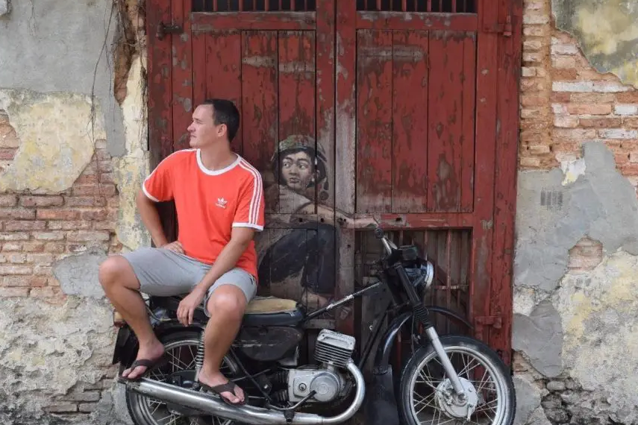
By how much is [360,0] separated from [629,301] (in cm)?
246

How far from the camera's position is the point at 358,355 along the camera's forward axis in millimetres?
4822

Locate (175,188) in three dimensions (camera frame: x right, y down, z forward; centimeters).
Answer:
(-82, -14, 452)

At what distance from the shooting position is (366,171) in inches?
186

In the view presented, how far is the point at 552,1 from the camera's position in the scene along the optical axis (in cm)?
467

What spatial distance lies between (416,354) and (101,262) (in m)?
1.93

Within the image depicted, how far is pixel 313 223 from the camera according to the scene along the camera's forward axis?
4.75m

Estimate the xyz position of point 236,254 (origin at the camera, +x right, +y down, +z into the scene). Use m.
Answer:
(-0.46, 0.23, 4.37)

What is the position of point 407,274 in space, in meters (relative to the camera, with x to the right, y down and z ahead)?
(0.50, 0.36, 4.50)

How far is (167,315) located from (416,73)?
2029 millimetres

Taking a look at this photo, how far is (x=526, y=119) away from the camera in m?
4.74

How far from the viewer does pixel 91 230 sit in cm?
471

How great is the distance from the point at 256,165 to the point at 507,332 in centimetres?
184

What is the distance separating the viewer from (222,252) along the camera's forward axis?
14.3 ft

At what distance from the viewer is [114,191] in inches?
185

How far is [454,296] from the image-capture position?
4.91m

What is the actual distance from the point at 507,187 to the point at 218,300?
1871mm

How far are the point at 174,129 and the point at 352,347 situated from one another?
1.65m
